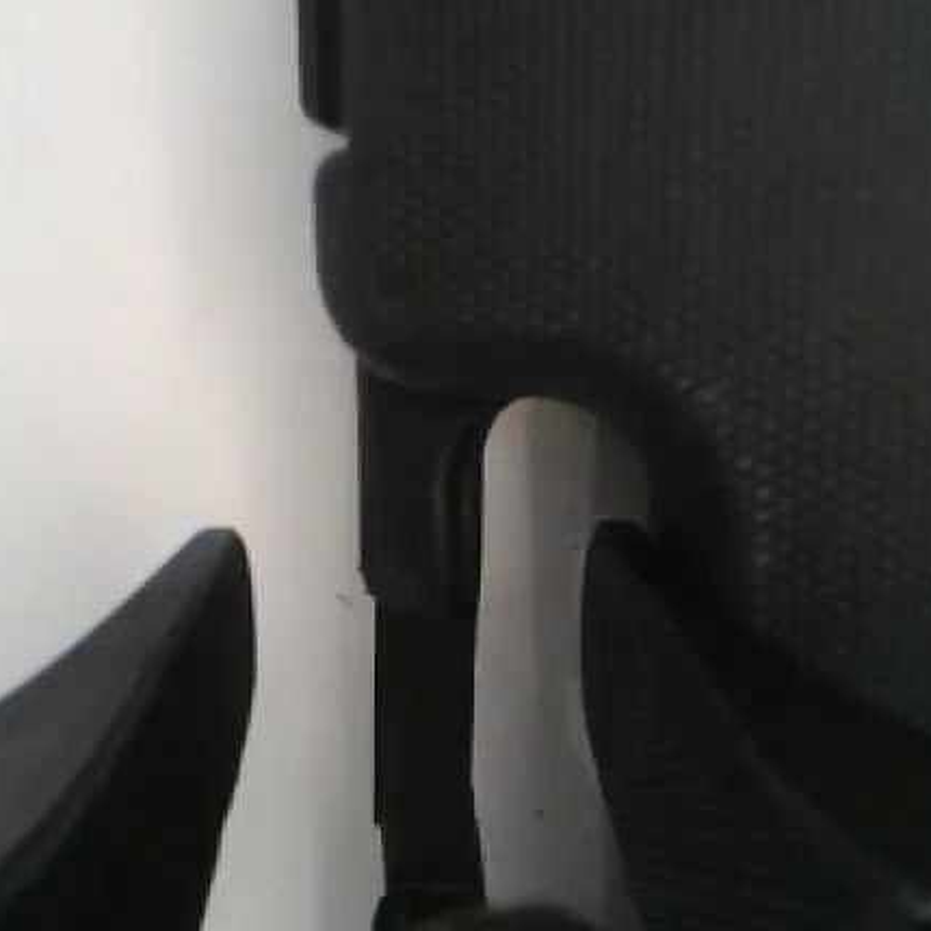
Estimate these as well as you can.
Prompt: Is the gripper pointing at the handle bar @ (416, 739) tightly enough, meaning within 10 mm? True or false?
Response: False

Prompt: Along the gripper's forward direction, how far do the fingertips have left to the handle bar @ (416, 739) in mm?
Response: 21 mm

